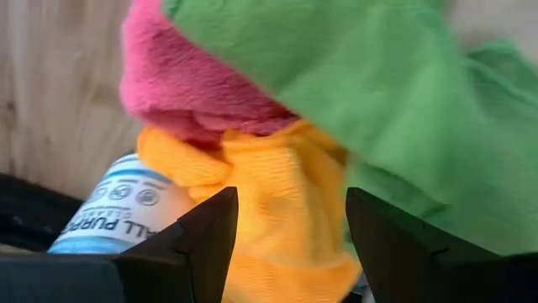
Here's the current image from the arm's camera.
Compared with the fingertips, the blue-lettered label located at (113,222) sits off to the side by 92 millimetres to the left.
Compared with the fingertips, the orange towel located at (282,252) sits off to the side by 5 millimetres to the left.
Measured in the wrist cam image, the blue-lettered label located at (113,222)'s vertical distance from the end effector's aim line is 27 millimetres down.
For the fingertips to be even with the orange towel located at (282,252), the arm must advance 15 millimetres.
